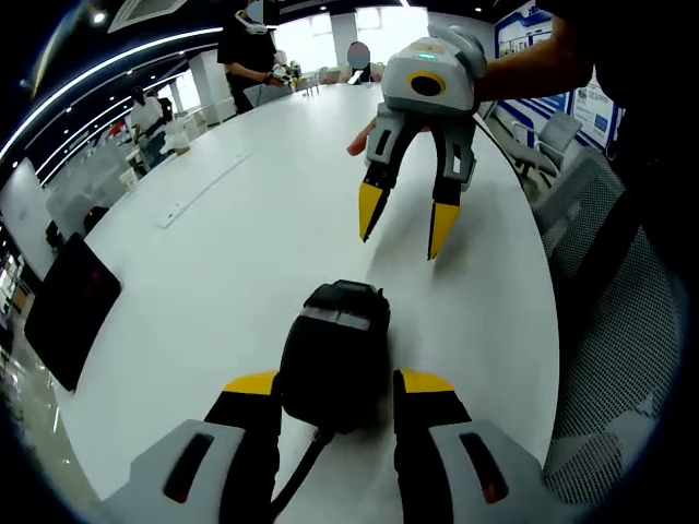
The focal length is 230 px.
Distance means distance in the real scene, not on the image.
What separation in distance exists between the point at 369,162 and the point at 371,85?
155.5 cm

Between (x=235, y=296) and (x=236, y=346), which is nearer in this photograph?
(x=236, y=346)

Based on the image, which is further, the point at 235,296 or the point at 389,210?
the point at 389,210

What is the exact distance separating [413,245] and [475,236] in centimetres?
8.3

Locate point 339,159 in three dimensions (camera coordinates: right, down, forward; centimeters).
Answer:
(-0.8, -19.4, 38.9)

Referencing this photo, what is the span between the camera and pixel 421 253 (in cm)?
23.1

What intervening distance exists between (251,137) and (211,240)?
484 millimetres

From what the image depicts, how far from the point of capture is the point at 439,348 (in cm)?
16.8

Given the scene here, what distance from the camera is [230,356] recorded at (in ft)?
0.580

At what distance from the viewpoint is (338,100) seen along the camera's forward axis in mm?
837

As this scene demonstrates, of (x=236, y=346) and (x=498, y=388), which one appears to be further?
(x=236, y=346)

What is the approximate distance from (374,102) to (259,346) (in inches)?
38.00

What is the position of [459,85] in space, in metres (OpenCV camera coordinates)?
(0.083, -0.129, 0.110)

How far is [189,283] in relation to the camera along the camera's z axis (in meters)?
0.235

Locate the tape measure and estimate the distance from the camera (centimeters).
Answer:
[334, 350], 9.4 centimeters

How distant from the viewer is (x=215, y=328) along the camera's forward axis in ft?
0.641

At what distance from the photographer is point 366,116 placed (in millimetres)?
603

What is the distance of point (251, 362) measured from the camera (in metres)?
0.173
